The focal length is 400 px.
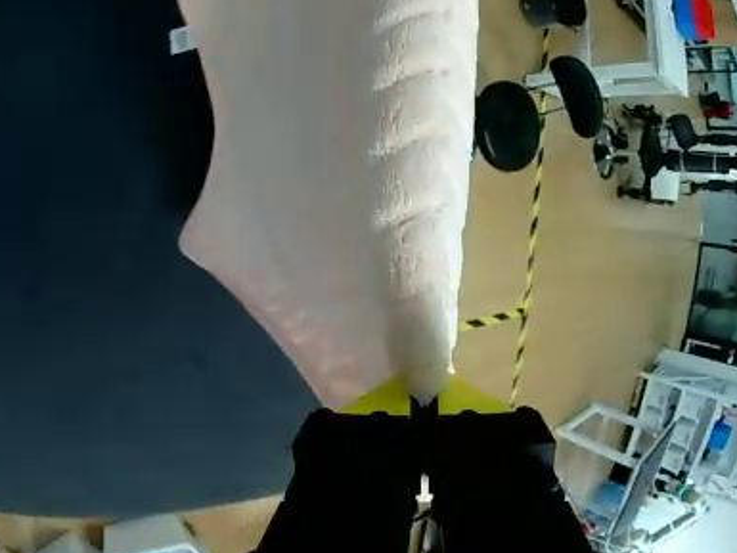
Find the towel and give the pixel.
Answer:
(353, 104)

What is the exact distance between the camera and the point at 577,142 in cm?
183.0

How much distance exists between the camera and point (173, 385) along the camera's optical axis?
46.4 centimetres

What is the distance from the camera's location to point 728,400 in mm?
2077

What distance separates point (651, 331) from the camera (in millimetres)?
2812

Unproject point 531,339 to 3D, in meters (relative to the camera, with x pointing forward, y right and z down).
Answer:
(1.929, 0.819, 0.337)

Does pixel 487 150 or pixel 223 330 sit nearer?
pixel 223 330

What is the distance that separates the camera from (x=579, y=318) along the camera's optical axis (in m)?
2.13

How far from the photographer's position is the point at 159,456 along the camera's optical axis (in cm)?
46.6

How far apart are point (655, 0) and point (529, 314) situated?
1555 millimetres

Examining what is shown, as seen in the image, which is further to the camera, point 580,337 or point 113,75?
point 580,337

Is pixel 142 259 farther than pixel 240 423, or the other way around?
pixel 240 423

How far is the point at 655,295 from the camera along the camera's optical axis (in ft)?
8.90

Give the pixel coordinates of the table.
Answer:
[37,203]

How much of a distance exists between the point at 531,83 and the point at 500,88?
1.964ft

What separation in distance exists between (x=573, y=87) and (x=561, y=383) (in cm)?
178.5

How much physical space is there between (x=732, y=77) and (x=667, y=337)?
2.81m

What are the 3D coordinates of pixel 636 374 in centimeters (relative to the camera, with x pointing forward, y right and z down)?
(281.9, 223.1, 90.3)

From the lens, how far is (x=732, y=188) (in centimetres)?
160.2
